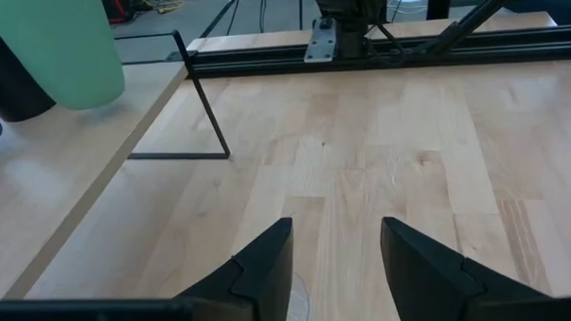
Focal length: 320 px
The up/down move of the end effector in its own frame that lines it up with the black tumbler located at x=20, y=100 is 2 cm up.
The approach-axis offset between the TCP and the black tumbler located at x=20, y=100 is 21 cm.
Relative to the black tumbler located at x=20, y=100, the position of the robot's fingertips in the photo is lower.
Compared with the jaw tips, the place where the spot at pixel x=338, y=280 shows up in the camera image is lower.
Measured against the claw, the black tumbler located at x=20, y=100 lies left.
